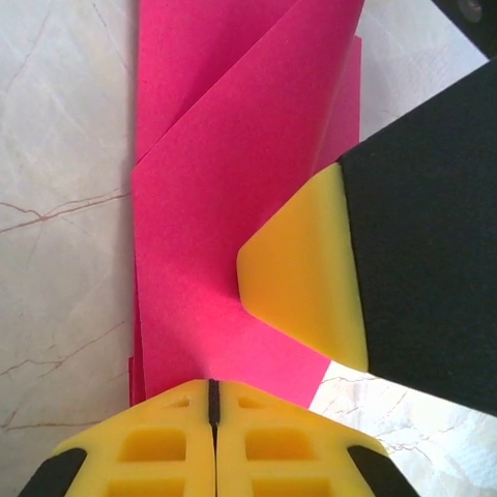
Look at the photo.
Measured at the fingertips, my distance to the pink paper @ [243, 142] is 65 millimeters.
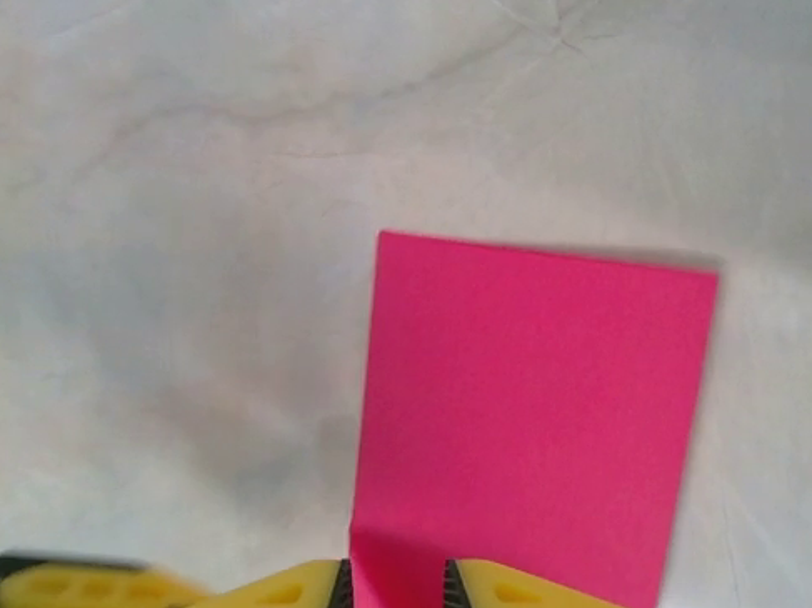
Measured at the fingertips, my distance to the pink sheet @ [534, 375] is 95 millimeters.
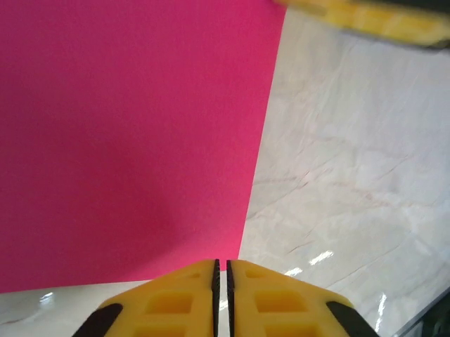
Measured at the fingertips, my distance to the pink sheet @ [133, 100] is 65 millimeters.
